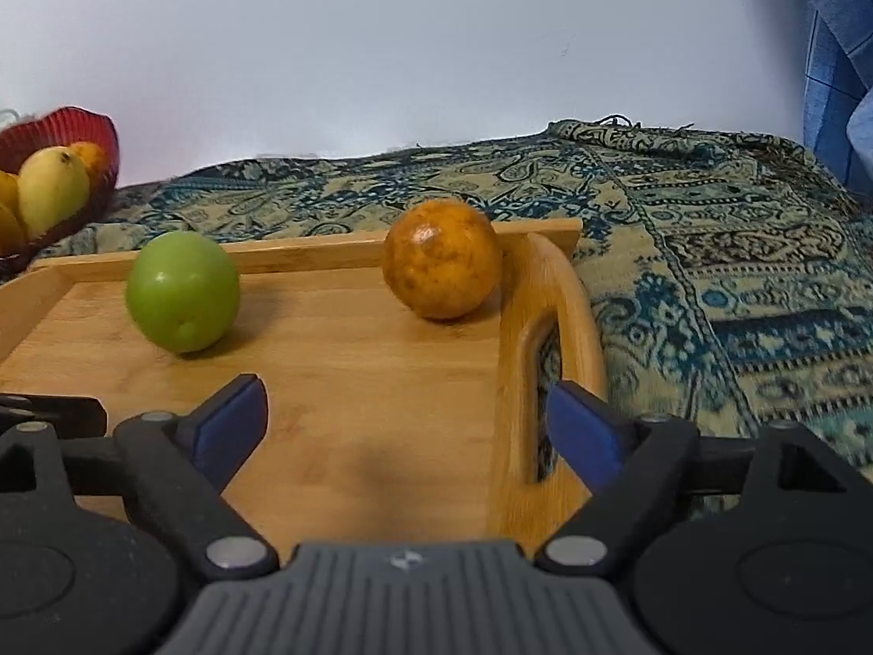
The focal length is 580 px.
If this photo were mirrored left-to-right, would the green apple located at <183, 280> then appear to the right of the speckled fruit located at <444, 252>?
yes

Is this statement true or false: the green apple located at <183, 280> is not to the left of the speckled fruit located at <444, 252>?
false

